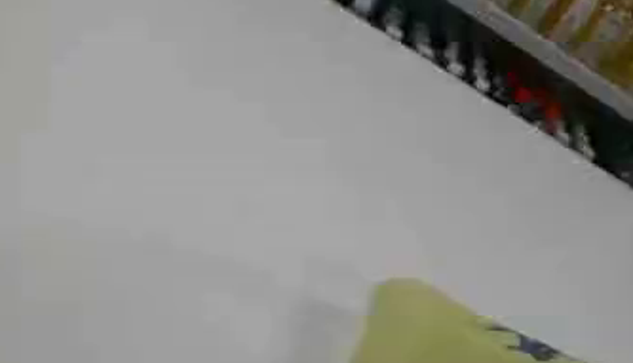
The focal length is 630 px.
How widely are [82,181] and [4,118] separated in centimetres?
4.0

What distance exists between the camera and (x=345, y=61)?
18.91 inches

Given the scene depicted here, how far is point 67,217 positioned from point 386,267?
0.468ft

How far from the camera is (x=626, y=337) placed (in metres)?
0.365

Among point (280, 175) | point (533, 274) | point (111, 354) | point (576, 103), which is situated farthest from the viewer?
point (576, 103)

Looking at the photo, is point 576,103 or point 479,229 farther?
point 576,103

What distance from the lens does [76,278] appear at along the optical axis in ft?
0.734

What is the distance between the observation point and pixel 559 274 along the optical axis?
0.386m

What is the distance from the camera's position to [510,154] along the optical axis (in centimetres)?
49.8

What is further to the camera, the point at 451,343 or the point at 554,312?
the point at 554,312

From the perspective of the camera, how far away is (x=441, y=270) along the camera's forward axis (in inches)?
12.89

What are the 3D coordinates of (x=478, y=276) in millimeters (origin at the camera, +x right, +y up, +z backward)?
(90, -53, -339)

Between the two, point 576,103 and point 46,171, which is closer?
point 46,171

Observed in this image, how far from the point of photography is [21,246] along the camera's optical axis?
22.5 centimetres

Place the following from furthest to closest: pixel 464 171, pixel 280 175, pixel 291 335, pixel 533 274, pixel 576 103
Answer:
pixel 576 103, pixel 464 171, pixel 533 274, pixel 280 175, pixel 291 335

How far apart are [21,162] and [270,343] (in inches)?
4.51

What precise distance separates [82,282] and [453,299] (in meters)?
0.173

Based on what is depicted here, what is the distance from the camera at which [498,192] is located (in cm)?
43.4

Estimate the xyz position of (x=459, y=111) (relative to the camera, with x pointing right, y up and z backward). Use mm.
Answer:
(119, 58, -516)

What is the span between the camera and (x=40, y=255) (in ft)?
0.740

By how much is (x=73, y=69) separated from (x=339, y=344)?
178 millimetres

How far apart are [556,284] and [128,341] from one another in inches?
10.47

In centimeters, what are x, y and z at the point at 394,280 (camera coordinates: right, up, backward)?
(3.9, -4.8, -30.3)
